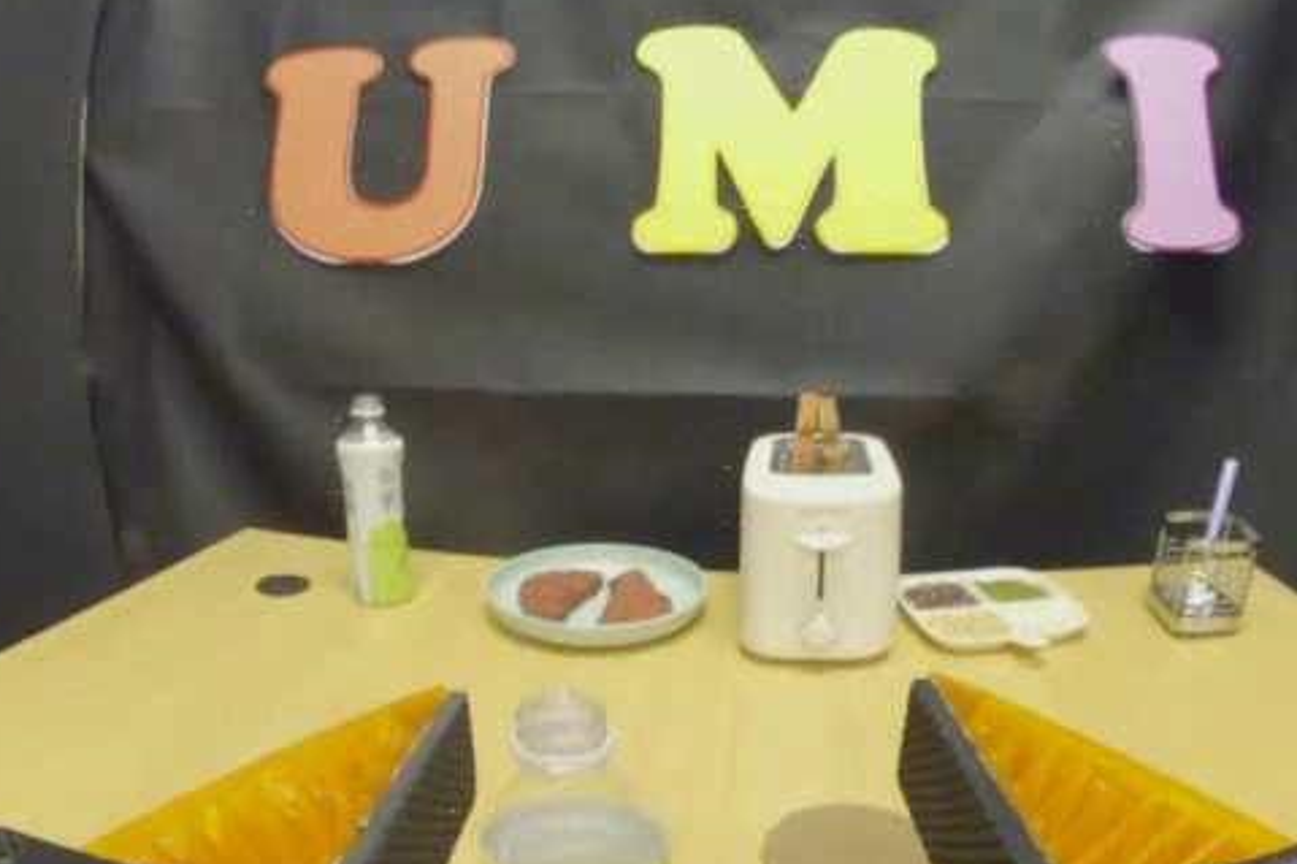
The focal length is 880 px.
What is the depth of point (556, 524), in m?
0.946
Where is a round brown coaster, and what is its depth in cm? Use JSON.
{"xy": [835, 854], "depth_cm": 38.4}
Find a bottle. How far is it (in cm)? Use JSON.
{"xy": [572, 846], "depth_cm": 22.4}
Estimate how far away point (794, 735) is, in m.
0.530
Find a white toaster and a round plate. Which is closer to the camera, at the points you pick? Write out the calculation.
White toaster: at (824, 515), depth ≈ 64.8 cm
Round plate: at (597, 556), depth ≈ 86.1 cm
Compare the depths: 64.8 < 86.1
Closer: white toaster
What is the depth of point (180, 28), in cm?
93.2
